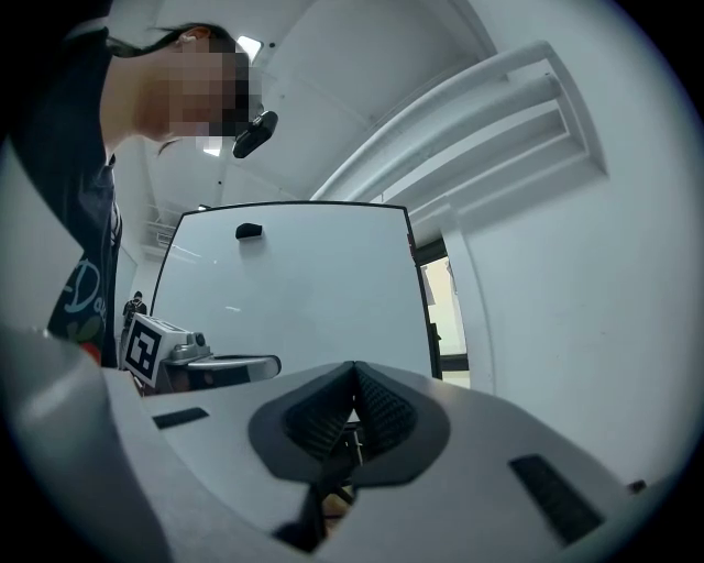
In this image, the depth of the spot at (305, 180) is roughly 2.3 m.
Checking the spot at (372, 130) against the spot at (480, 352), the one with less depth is the spot at (480, 352).
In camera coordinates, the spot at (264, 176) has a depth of 2.1 m.
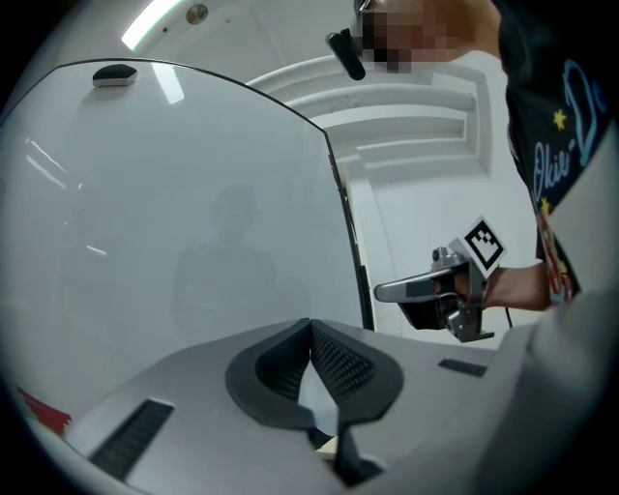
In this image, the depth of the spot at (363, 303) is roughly 0.4 m.
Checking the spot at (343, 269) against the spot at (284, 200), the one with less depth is the spot at (284, 200).
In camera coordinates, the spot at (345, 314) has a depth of 0.3 m.
